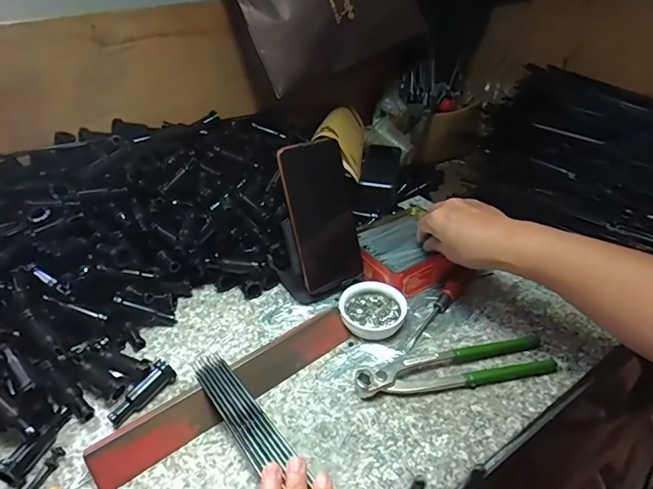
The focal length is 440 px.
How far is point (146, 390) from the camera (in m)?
0.404
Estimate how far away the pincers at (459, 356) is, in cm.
43.4
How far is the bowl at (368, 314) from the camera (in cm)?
49.1
